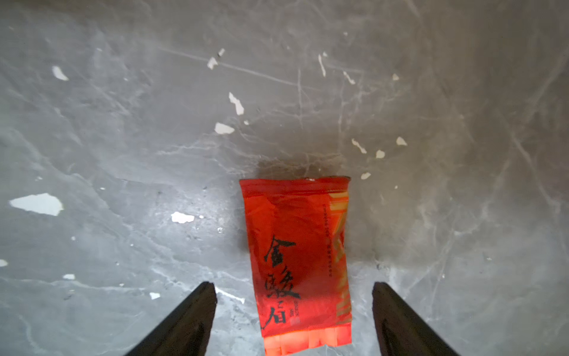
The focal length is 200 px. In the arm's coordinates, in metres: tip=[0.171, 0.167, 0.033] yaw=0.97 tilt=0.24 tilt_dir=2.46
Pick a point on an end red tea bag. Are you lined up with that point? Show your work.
End red tea bag: at (295, 211)
Where the gripper would land: (291, 276)
Gap right in the image ≈ 0.001 m
Gap up in the image ≈ 0.034 m
Image right, in the arm's axes = (cos(yaw), sin(yaw)) = (cos(0.97), sin(0.97)) = (0.565, 0.825)
Image up, in the arm's axes = (-sin(yaw), cos(yaw)) = (-0.825, 0.565)
Move = gap right × image right + gap up × image up = 0.001 × (0.565, 0.825) + 0.034 × (-0.825, 0.565) = (-0.027, 0.020) m
Target = tip + move = (0.171, 0.167) + (-0.027, 0.020) = (0.144, 0.187) m
Distance to move = √((-0.027)² + 0.020²) = 0.034 m
Lined up (within 0.02 m)? 0.034 ≥ 0.02, so no
